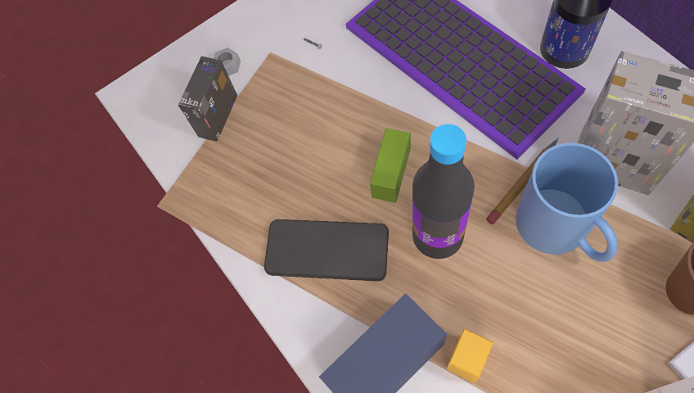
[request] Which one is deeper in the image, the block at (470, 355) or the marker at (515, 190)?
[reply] marker
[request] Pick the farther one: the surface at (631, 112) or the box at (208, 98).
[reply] box at (208, 98)
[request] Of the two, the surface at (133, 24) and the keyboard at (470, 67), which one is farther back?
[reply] surface at (133, 24)
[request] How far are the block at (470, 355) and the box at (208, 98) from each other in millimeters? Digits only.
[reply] 425
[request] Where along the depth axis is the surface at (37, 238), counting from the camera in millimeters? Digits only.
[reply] 1840
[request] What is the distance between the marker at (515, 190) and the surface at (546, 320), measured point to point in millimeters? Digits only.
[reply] 154
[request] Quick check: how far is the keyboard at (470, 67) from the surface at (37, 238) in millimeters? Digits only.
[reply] 1515
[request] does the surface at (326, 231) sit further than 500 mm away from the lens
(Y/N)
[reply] Y.
